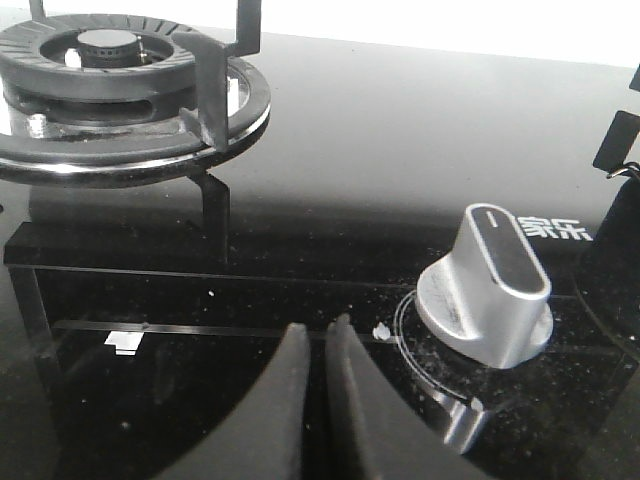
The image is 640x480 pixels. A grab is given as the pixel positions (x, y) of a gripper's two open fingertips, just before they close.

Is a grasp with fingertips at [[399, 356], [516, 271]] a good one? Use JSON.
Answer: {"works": true}

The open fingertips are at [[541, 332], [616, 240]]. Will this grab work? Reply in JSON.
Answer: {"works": false, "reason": "finger_hits_object"}

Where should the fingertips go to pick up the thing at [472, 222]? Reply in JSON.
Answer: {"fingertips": [[384, 281], [585, 357]]}

